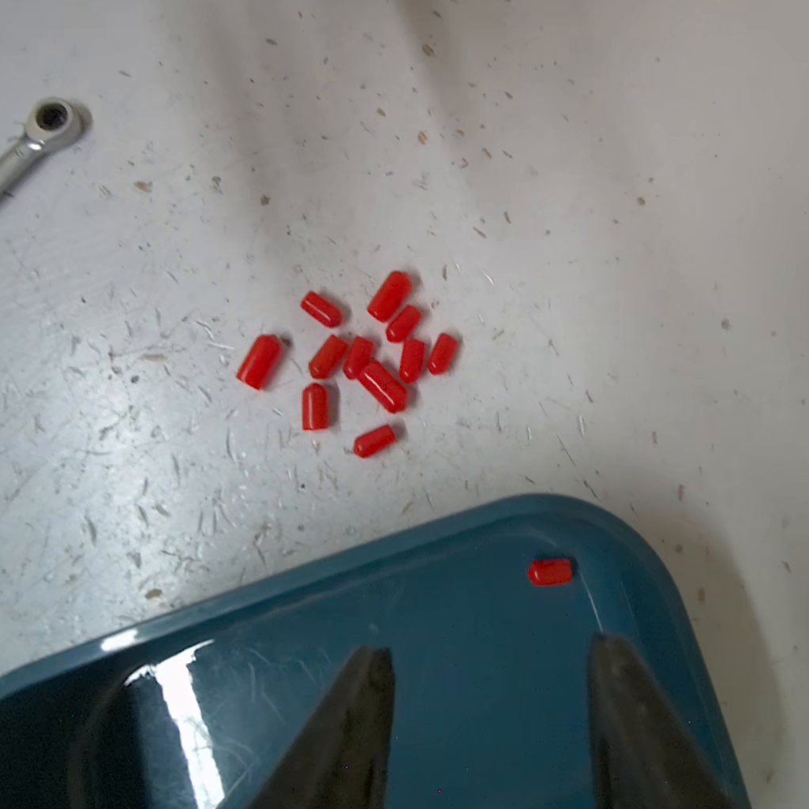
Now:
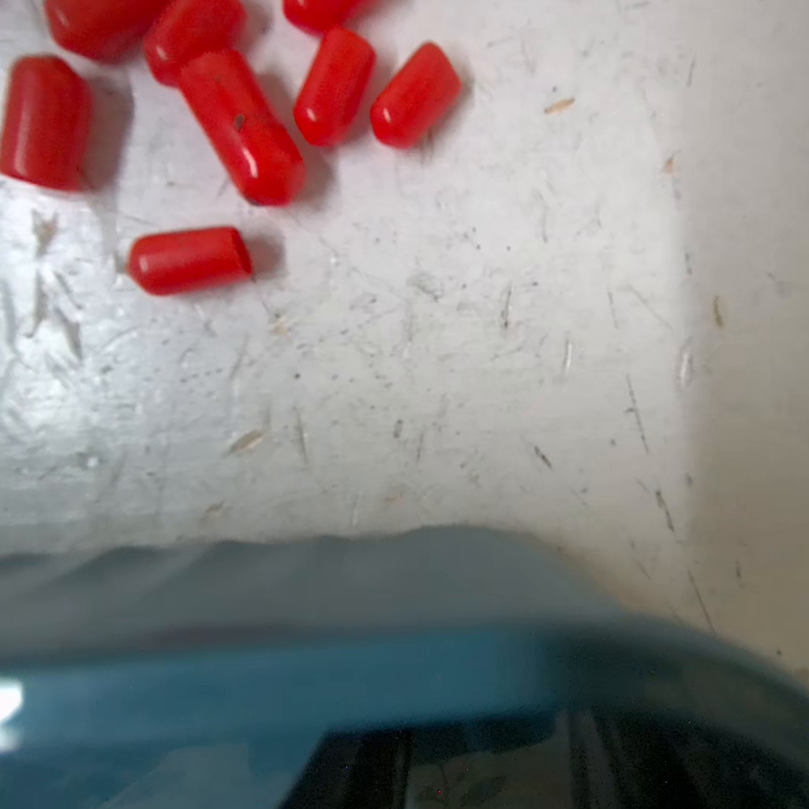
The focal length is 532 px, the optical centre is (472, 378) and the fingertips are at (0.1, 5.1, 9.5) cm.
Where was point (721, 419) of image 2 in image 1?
[604, 442]
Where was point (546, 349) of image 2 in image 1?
[519, 434]
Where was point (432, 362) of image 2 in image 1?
[473, 453]
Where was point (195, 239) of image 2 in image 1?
[375, 432]
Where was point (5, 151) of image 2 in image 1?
[304, 420]
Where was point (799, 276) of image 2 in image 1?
[621, 370]
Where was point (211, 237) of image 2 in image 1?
[380, 430]
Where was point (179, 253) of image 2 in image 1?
[371, 440]
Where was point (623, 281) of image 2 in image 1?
[544, 396]
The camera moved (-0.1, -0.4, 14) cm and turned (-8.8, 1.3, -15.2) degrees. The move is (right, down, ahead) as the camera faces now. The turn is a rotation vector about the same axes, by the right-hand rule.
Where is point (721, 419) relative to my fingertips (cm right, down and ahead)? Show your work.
In image 1: (604, 442)
Lens distortion: small
Without the rotation = (604, 442) rotated by (8.8, -1.3, 15.2) degrees = (580, 391)
Disparity in x = 580 - 721 = -141 px
Pixels from centre = 580 - 472 = 108 px
Depth = (focal length × move right - pixels from centre × move ahead) / disparity = (532 × (-0.1) - 108 × 14) / (-141) = (-53.2 - 1512) / (-141) = -1565.2 / (-141) = 11.1 cm
Right of the camera = (x - centre x) × depth / focal length = (721 - 472) × 11.1 / 532 = 5.2 cm
Down from the camera = (y - centre y) × depth / focal length = (419 - 378) × 11.1 / 532 = 0.9 cm
From the fingertips = (right, down, depth) - fingertips = (5.2, 0.9, 11.1) - (0.1, 5.1, 9.5) = (5.1, -4.2, 1.6) cm
Is that point where the fingertips would close? no
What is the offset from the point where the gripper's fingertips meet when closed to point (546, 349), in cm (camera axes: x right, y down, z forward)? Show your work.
In image 1: (519, 434)
Lens distortion: small
Without the rotation = (519, 434) rotated by (8.8, -1.3, 15.2) degrees = (501, 362)
Disparity in x = 501 - 546 = -45 px
Pixels from centre = 501 - 472 = 29 px
Depth = (focal length × move right - pixels from centre × move ahead) / disparity = (532 × (-0.1) - 29 × 14) / (-45) = (-53.2 - 406) / (-45) = -459.2 / (-45) = 10.2 cm
Right of the camera = (x - centre x) × depth / focal length = (546 - 472) × 10.2 / 532 = 1.4 cm
Down from the camera = (y - centre y) × depth / focal length = (349 - 378) × 10.2 / 532 = -0.6 cm
From the fingertips = (right, down, depth) - fingertips = (1.4, -0.6, 10.2) - (0.1, 5.1, 9.5) = (1.3, -5.7, 0.7) cm
Is that point where the fingertips would close? no
